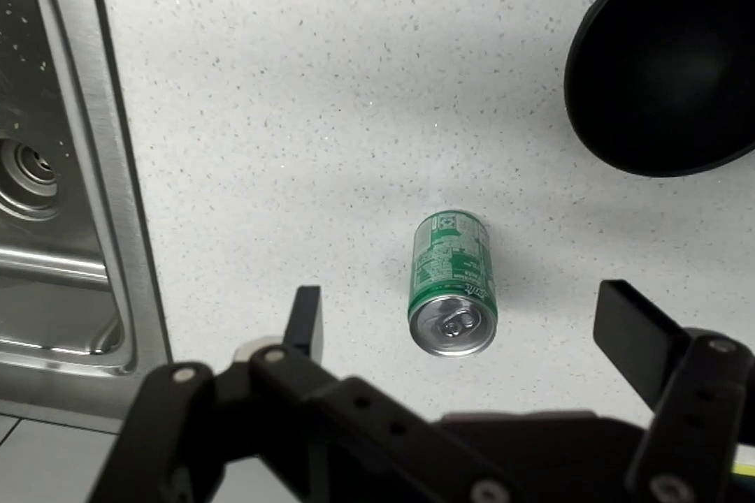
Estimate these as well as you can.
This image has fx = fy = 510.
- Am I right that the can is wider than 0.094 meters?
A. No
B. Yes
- A
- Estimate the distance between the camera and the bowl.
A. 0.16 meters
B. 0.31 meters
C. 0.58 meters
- B
